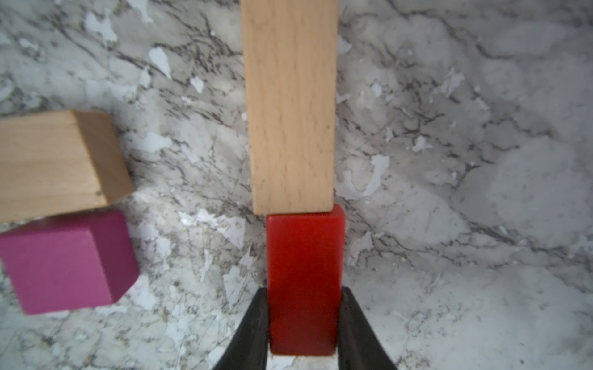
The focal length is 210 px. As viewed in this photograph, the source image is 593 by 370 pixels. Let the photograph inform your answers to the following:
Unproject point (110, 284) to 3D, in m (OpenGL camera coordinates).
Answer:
(-0.068, -0.034, -0.076)

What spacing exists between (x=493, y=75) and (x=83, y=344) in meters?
0.21

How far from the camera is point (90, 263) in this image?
72 mm

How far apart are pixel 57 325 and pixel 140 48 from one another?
0.12 m

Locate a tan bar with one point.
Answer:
(291, 105)

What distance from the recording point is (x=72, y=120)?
6.2cm

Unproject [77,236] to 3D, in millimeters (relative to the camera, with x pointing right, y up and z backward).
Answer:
(-74, -17, -70)

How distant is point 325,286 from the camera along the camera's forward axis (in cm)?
8.1

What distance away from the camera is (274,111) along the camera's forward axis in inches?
2.64

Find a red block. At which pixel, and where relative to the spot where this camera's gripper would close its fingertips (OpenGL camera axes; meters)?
(304, 272), offset (0.002, 0.019, 0.016)

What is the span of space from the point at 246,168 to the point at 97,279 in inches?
2.51

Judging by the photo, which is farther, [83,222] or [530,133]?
[530,133]

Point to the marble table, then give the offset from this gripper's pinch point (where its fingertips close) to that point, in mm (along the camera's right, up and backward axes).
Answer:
(465, 166), offset (75, 58, 1)

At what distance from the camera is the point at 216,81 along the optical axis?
0.250ft

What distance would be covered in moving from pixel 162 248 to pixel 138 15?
8.1 cm

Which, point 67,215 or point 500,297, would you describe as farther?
point 500,297

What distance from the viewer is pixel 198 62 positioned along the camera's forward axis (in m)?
0.07

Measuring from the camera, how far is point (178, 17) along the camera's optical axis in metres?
0.07

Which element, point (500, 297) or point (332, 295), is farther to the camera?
point (500, 297)

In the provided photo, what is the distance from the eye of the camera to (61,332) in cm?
9.2
